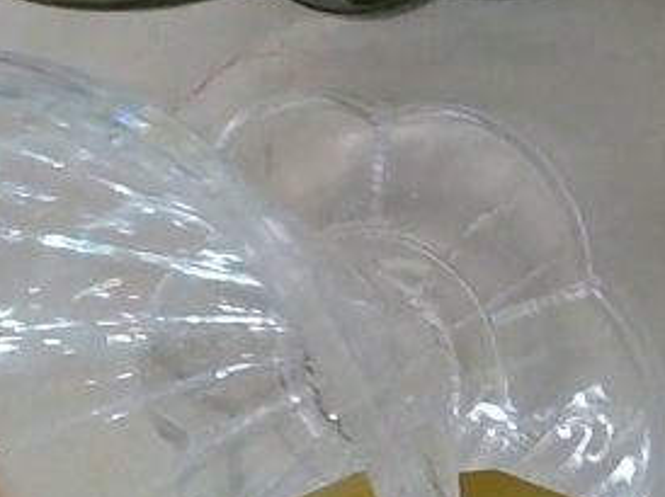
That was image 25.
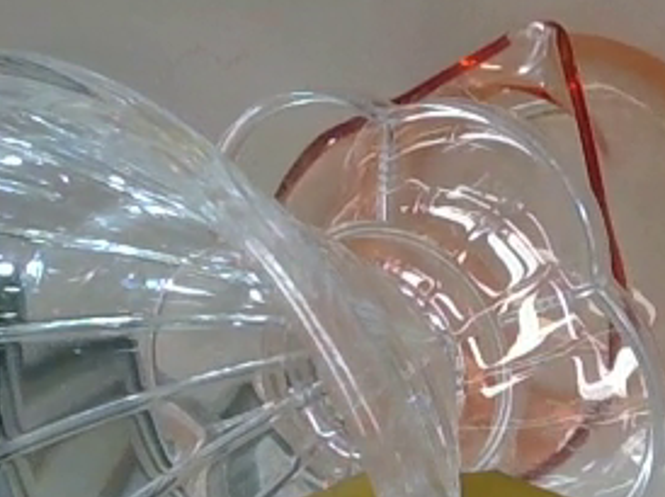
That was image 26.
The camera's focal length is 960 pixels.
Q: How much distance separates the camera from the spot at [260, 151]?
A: About 29.6 centimetres.
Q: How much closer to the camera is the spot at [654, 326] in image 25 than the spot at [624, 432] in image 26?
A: 9.0 centimetres.
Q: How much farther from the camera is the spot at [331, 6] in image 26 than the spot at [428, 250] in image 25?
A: 10.8 centimetres.
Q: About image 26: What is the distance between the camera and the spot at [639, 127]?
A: About 23.4 centimetres.
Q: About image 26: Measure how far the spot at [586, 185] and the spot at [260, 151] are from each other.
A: About 10.5 centimetres.
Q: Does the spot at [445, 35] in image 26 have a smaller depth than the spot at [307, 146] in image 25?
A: Nope.
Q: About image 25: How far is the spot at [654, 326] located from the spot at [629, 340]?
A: About 0.5 centimetres.
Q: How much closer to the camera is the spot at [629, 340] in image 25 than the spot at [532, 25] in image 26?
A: 8.9 centimetres.
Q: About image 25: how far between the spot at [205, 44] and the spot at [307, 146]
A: About 2.9 centimetres.
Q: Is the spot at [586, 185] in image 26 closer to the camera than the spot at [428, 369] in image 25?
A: Nope.
